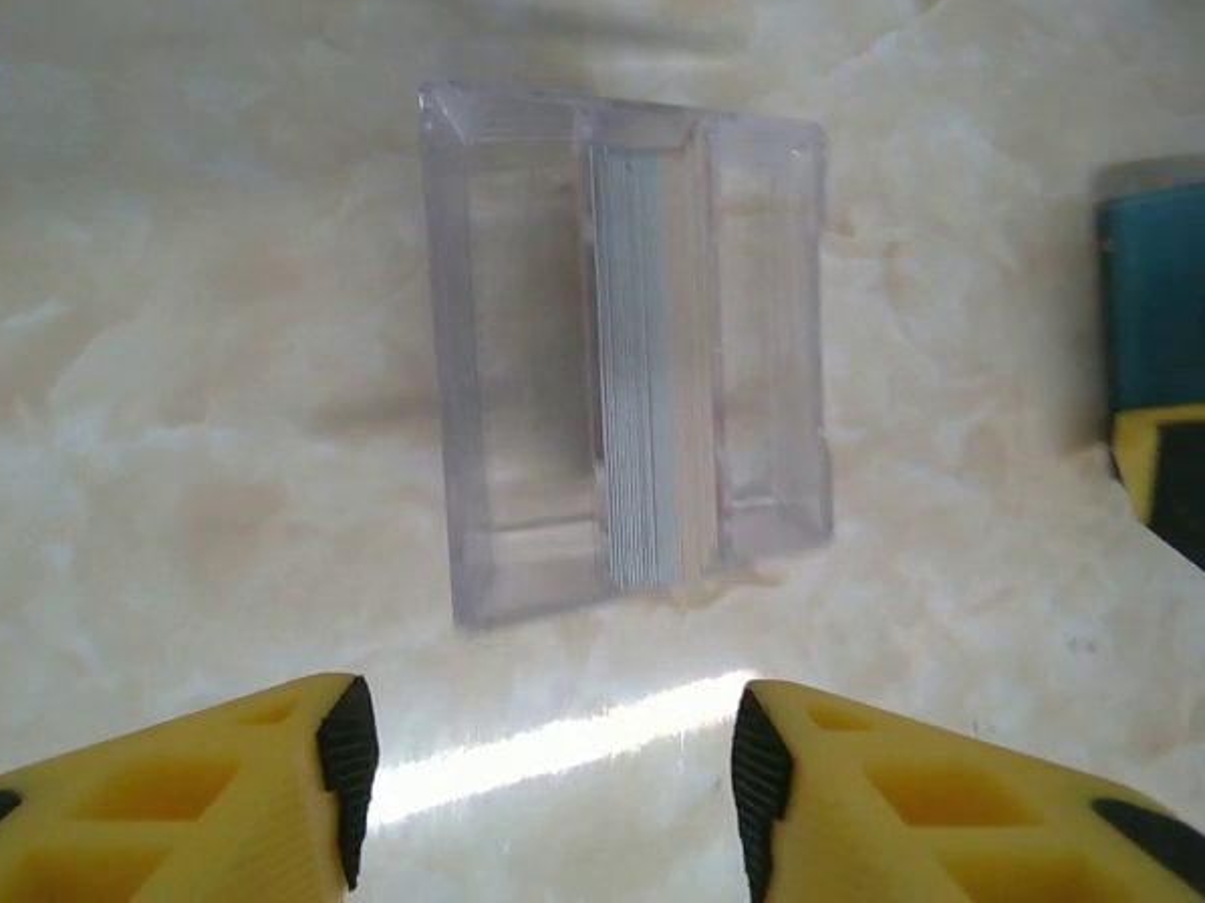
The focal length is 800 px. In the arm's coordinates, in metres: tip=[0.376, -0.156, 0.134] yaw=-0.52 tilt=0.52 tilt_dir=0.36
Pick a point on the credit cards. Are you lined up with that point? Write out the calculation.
Credit cards: pixel (645, 369)
Going straight down, the gripper lands at: (392, 530)
Error right in the picture: about 0.038 m
Error up in the picture: about 0.042 m
Picture right, in the arm's axes = (cos(yaw), sin(yaw)) = (cos(-0.52), sin(-0.52)) = (0.868, -0.497)
Picture up, in the arm's axes = (-sin(yaw), cos(yaw)) = (0.497, 0.868)
Move = error right * picture right + error up * picture up = 0.038 * (0.868, -0.497) + 0.042 * (0.497, 0.868) = (0.054, 0.018) m
New position = tip + move = (0.376, -0.156) + (0.054, 0.018) = (0.430, -0.138) m
Distance to move = sqrt(0.054^2 + 0.018^2) = 0.057 m
Lined up (within 0.02 m)? 0.057 >= 0.02, so no
